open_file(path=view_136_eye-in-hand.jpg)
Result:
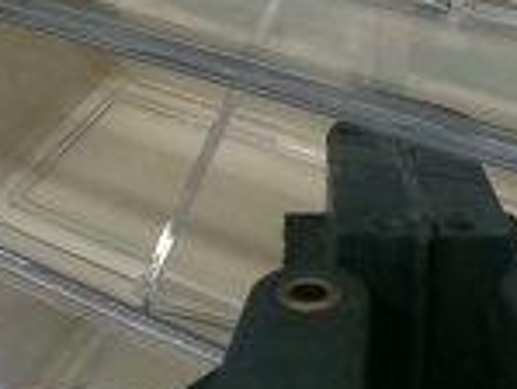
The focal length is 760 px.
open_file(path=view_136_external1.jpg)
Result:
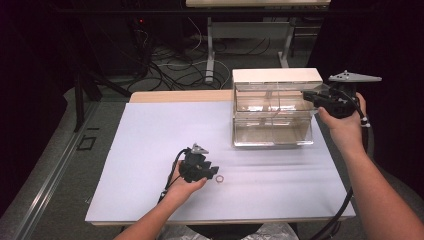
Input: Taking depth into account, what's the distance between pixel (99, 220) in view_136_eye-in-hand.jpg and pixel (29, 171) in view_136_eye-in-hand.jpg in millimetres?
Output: 38 millimetres
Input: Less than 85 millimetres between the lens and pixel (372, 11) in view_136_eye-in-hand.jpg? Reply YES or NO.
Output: NO
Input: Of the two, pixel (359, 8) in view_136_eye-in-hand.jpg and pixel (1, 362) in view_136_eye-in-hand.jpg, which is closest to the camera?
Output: Pixel (359, 8) in view_136_eye-in-hand.jpg
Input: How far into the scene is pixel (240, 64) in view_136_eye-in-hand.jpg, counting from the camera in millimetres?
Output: 121 millimetres
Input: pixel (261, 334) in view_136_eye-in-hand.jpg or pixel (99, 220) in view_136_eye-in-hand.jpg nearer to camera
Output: Pixel (261, 334) in view_136_eye-in-hand.jpg
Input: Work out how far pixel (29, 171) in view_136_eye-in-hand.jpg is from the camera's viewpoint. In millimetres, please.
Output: 301 millimetres
